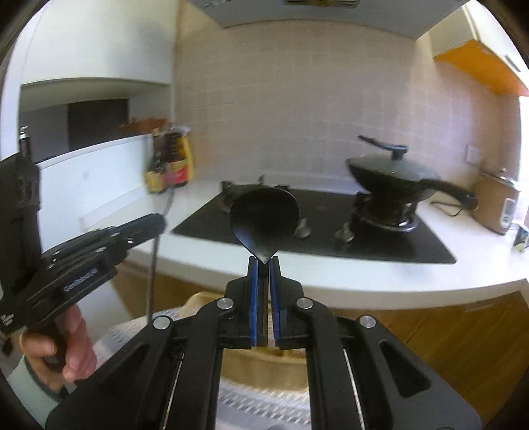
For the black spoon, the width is 41 mm.
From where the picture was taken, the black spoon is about 117 mm away.
